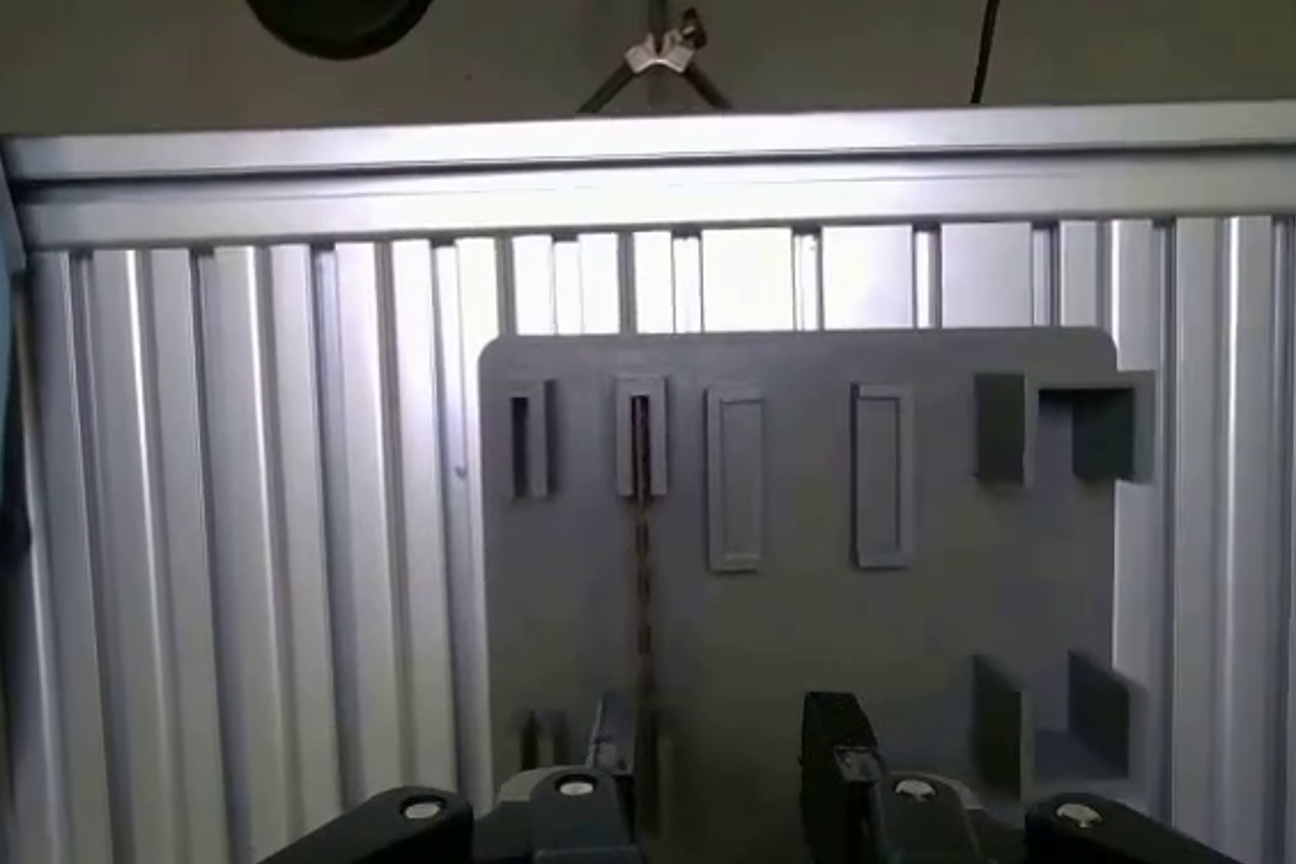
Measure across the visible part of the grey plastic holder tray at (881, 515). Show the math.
True size ≈ 20.5 cm
Opposite edges: (490, 652), (1110, 640)
Size in the image = √((1110 - 490)² + (652 - 640)²) = 620 px
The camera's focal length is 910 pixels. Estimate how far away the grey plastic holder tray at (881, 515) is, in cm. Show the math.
Distance = focal length · true size / size in the image = 910 · 20.5 / 620 = 30.1 cm
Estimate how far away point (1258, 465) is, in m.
0.30
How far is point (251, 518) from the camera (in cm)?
30.1
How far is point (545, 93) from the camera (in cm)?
107.0
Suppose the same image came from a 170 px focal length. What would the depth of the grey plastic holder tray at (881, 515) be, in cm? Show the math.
Distance = focal length · true size / size in the image = 170 · 20.5 / 620 = 5.6 cm
